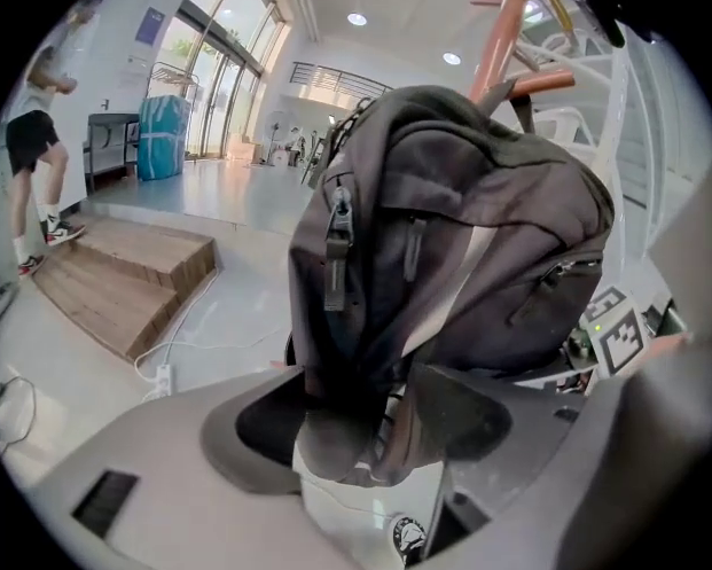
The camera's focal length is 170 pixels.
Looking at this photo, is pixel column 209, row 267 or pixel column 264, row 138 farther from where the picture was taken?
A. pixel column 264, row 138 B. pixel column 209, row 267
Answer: A
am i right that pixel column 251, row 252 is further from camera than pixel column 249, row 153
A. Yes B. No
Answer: B
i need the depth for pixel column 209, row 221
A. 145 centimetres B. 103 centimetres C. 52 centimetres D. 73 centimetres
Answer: D
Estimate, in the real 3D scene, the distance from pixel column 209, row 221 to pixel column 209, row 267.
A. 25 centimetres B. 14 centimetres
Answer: A
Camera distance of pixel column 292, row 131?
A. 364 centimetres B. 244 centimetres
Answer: A
